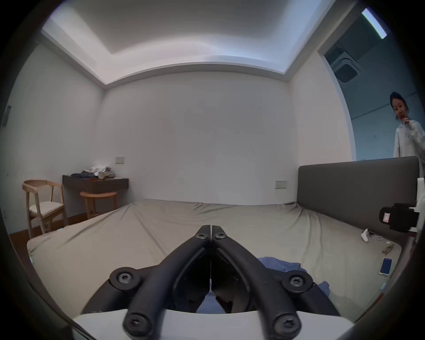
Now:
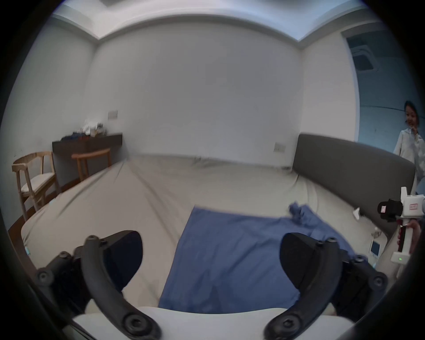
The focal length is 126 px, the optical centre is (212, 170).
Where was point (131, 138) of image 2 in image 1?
[136, 184]
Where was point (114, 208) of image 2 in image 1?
[115, 247]
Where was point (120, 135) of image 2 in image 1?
[126, 179]
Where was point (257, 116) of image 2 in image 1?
[255, 157]
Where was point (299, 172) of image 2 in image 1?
[303, 206]
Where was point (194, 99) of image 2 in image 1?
[193, 147]
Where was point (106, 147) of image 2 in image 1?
[113, 190]
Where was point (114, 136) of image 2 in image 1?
[120, 179]
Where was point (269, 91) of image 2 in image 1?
[263, 130]
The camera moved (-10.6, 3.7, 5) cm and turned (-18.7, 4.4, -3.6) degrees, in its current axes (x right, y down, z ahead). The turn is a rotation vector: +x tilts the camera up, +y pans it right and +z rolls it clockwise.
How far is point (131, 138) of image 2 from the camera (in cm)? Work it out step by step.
Match in image 1: (136, 184)
Lens distortion: too large to triangulate
Depth ≈ 133.4 cm
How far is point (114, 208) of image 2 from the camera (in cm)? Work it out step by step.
Match in image 1: (115, 247)
Lens distortion: too large to triangulate
Depth ≈ 42.8 cm
